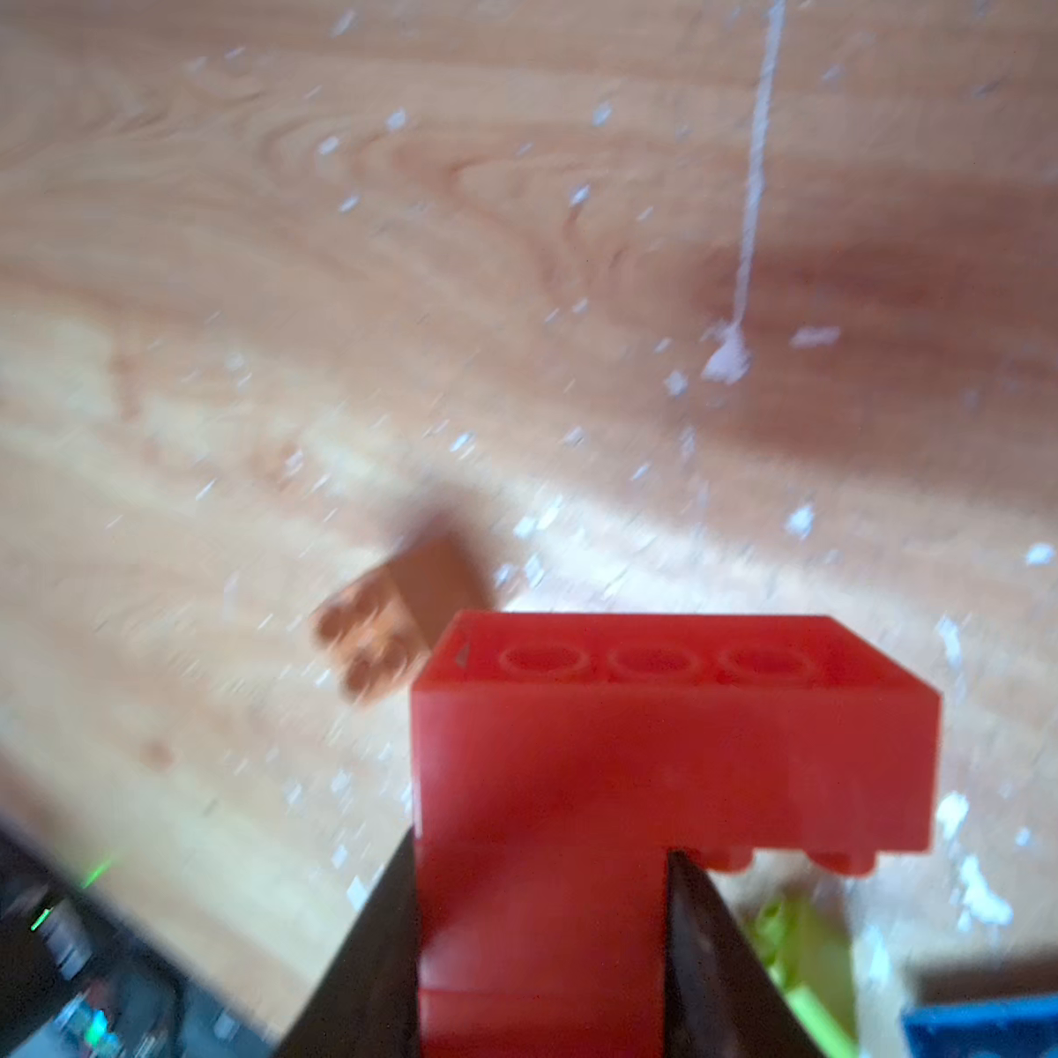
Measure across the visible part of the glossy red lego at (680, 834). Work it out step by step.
Real size ≈ 6.4 cm
Opposite edges: (414, 834), (931, 834)
Size in the image = 931 - 414 = 517 px
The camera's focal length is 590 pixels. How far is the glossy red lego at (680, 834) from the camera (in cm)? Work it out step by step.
Distance = focal length · real size / size in the image = 590 · 6.4 / 517 = 7.3 cm
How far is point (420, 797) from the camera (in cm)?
7.7
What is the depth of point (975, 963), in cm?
15.7
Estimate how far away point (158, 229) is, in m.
0.23
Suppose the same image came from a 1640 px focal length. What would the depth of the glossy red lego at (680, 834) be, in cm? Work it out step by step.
Distance = focal length · real size / size in the image = 1640 · 6.4 / 517 = 20.3 cm
